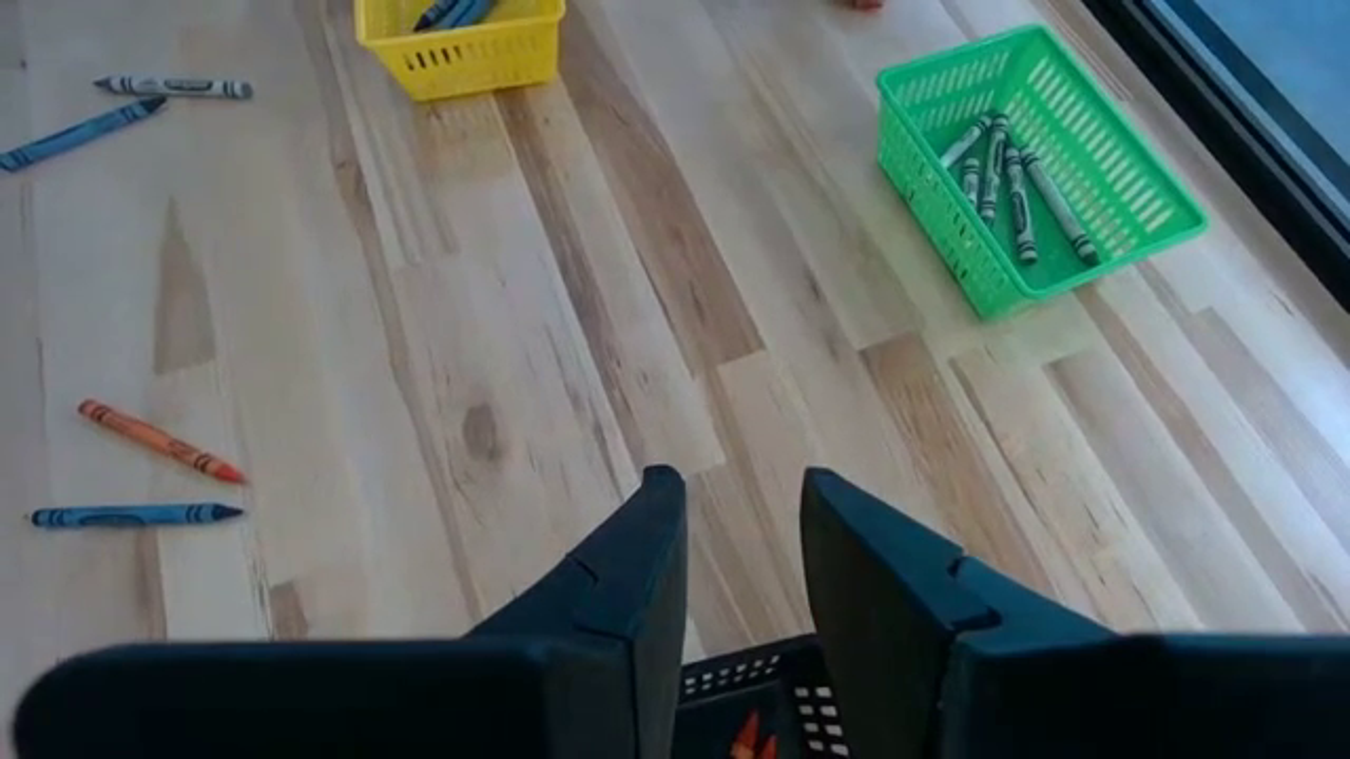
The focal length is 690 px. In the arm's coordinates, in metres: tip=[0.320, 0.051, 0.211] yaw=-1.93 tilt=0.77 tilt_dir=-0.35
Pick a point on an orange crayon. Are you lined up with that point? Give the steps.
Orange crayon: pixel (100, 412)
Going straight down, the gripper lands at: (715, 616)
Error right in the image ≈ -0.303 m
Error up in the image ≈ 0.092 m
Image right, in the arm's axes = (cos(yaw), sin(yaw)) = (cos(-1.93), sin(-1.93)) = (-0.352, -0.936)
Image up, in the arm's axes = (-sin(yaw), cos(yaw)) = (0.936, -0.352)
Move = error right * image right + error up * image up = -0.303 * (-0.352, -0.936) + 0.092 * (0.936, -0.352) = (0.193, 0.251) m
Target = tip + move = (0.320, 0.051) + (0.193, 0.251) = (0.513, 0.302) m
Distance to move = sqrt(0.193^2 + 0.251^2) = 0.317 m
Lined up (within 0.02 m)? 0.317 >= 0.02, so no
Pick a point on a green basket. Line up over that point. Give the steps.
Green basket: pixel (1015, 74)
Going straight down, the gripper lands at: (715, 616)
Error right in the image ≈ 0.182 m
Error up in the image ≈ 0.303 m
Image right, in the arm's axes = (cos(yaw), sin(yaw)) = (cos(-1.93), sin(-1.93)) = (-0.352, -0.936)
Image up, in the arm's axes = (-sin(yaw), cos(yaw)) = (0.936, -0.352)
Move = error right * image right + error up * image up = 0.182 * (-0.352, -0.936) + 0.303 * (0.936, -0.352) = (0.220, -0.277) m
Target = tip + move = (0.320, 0.051) + (0.220, -0.277) = (0.540, -0.226) m
Distance to move = sqrt(0.220^2 + (-0.277)^2) = 0.354 m
Already lined up (within 0.02 m)? 0.354 >= 0.02, so no
